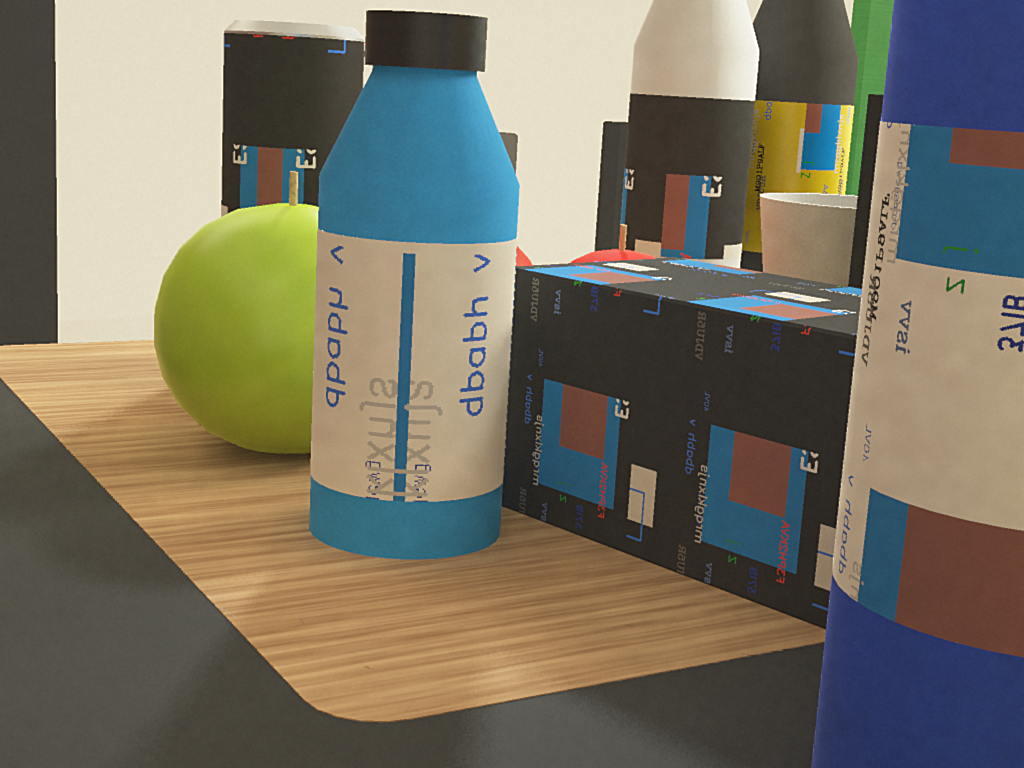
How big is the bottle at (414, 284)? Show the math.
Real size ≈ 13.2 cm
Edges: (401, 558), (427, 12)
Size in the image = sqrt((427 - 401)^2 + (558 - 12)^2) = 547 px
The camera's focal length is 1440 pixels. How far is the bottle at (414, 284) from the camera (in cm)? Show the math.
Distance from the camera = focal length * real size / size in the image = 1440 * 13.2 / 547 = 34.7 cm
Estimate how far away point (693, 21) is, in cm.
66.3
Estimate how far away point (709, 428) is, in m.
0.346
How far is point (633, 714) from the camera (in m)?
0.277
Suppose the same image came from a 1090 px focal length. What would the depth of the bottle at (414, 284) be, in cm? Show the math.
Distance from the camera = focal length * real size / size in the image = 1090 * 13.2 / 547 = 26.3 cm
